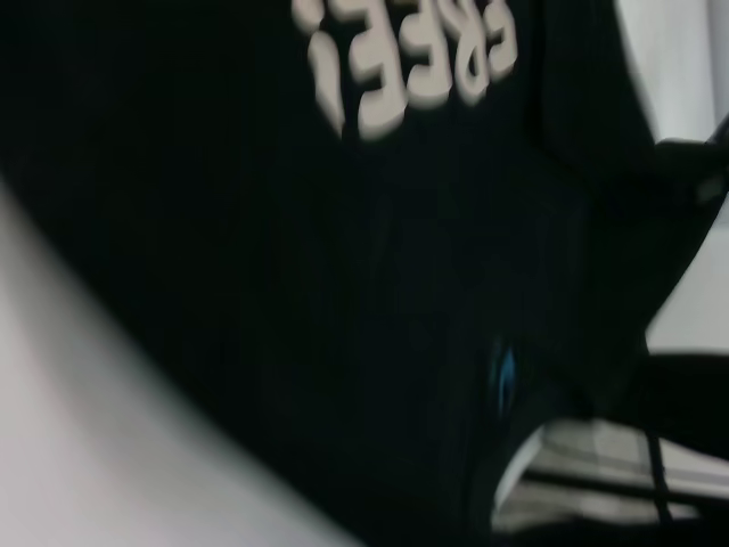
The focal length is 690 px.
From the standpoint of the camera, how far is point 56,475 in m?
0.176

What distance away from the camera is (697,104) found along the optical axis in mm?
736

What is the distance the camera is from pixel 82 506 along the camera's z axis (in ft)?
0.594

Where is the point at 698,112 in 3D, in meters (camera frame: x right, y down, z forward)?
(0.359, -0.174, 0.735)

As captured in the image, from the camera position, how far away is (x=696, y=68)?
73.6 centimetres

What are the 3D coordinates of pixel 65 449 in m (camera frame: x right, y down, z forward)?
(-0.074, 0.044, 0.178)

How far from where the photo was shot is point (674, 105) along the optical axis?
2.154 feet

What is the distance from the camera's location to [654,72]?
604mm

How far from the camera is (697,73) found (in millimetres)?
740

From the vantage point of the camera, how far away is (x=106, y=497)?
187 mm

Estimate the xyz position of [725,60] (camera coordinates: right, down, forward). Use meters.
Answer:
(0.425, -0.251, 0.807)

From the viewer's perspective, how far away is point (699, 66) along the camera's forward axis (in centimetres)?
74.6
